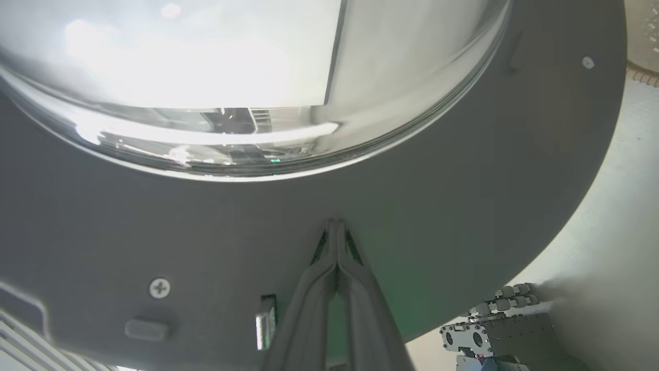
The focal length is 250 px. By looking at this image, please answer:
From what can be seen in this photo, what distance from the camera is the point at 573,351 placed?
14.42 inches

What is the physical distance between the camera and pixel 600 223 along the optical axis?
355 millimetres

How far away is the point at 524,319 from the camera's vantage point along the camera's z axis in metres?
0.385

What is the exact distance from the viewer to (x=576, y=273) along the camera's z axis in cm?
37.7

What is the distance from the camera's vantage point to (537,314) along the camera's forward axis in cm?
40.0

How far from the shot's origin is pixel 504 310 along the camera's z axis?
1.279 ft
